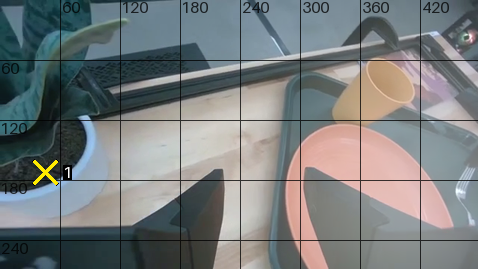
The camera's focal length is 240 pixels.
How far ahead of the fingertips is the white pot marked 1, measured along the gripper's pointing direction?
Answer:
approx. 0.071 meters
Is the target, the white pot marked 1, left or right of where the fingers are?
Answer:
left
